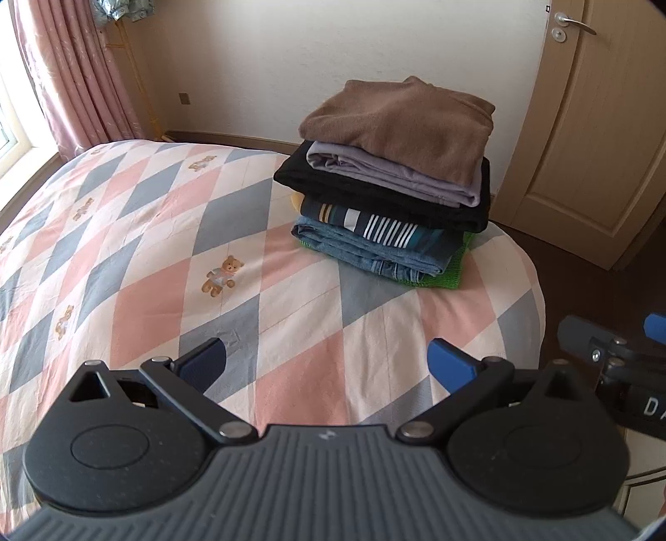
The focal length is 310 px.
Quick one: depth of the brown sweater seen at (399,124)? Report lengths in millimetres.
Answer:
Around 341 mm
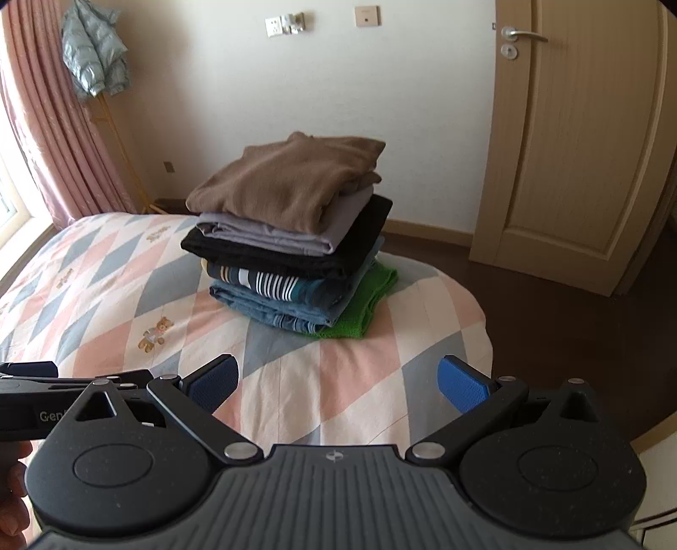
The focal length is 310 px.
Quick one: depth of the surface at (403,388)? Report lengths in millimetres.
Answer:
Around 403 mm
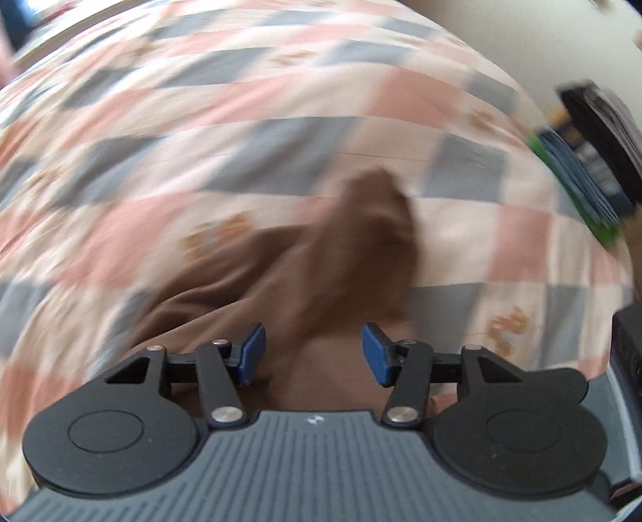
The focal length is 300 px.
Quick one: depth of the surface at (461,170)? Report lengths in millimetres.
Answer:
Around 394 mm
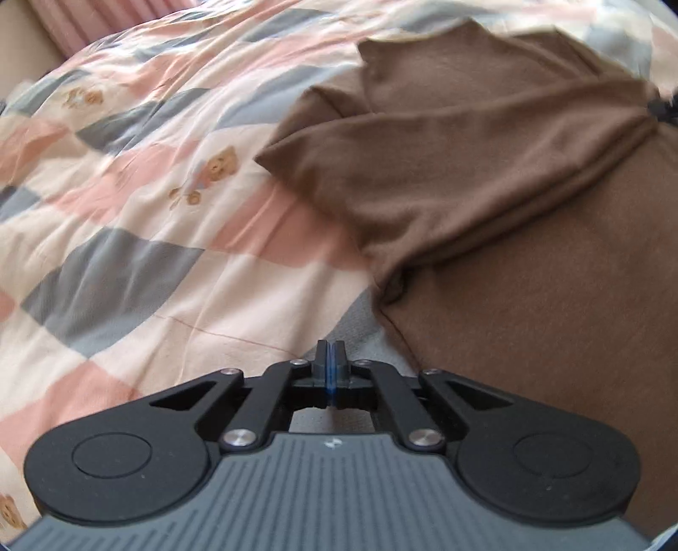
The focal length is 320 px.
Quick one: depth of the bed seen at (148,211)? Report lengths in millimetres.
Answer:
Around 251 mm
